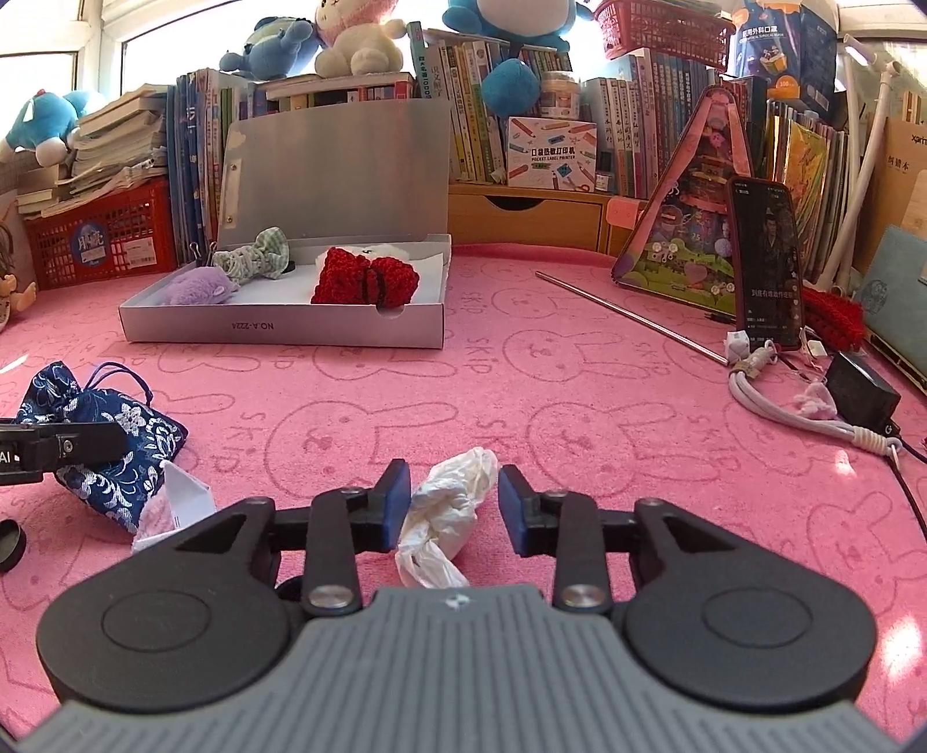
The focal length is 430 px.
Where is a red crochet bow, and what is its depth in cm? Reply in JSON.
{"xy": [349, 278], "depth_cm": 34.0}
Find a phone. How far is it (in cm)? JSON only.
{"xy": [764, 233], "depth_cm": 31.7}
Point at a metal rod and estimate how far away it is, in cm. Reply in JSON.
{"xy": [613, 307], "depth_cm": 39.6}
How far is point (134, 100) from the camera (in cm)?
39.1
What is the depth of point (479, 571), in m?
0.15
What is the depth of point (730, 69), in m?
0.46
